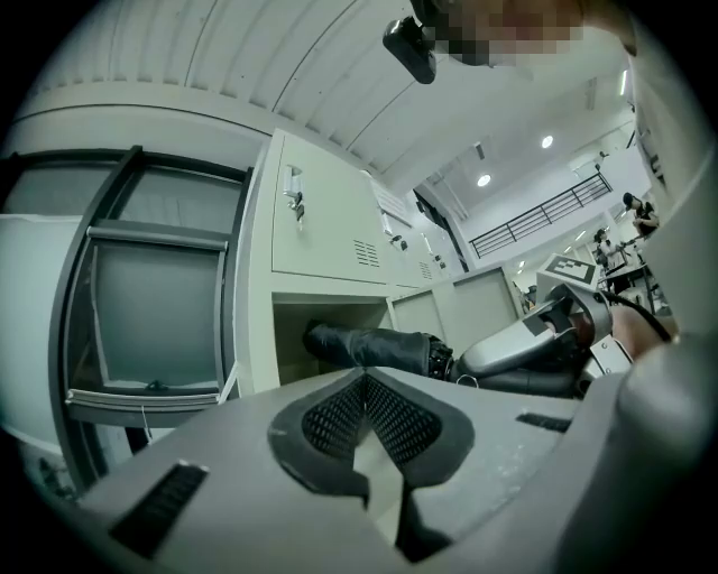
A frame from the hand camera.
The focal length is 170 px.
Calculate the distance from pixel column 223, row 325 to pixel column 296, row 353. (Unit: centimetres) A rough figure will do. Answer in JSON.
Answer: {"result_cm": 38}
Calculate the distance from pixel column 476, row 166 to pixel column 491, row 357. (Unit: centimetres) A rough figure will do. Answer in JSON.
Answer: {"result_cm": 546}
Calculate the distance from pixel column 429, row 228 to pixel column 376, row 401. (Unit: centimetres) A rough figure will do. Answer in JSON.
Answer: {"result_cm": 88}
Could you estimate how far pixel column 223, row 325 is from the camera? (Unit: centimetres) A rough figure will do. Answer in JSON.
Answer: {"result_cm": 62}
